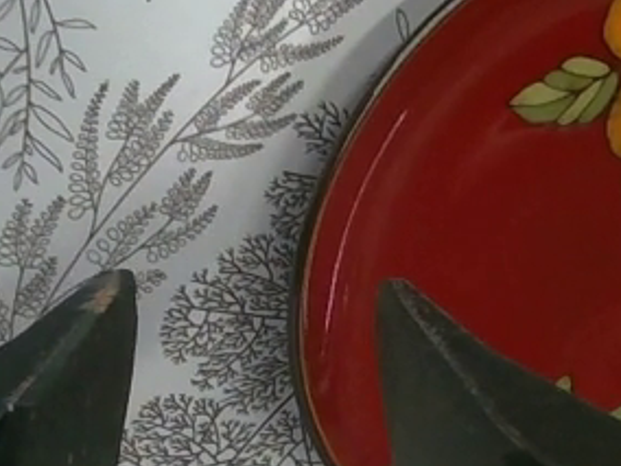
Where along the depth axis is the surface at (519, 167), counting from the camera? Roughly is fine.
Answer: 193 mm
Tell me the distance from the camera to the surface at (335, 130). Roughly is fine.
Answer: 184 mm
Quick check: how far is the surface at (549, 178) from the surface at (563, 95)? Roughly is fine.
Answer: 19 mm
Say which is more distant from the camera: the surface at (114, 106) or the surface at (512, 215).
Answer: The surface at (512, 215)
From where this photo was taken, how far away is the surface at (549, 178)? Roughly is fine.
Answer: 197 mm
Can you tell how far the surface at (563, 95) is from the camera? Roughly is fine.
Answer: 190 mm
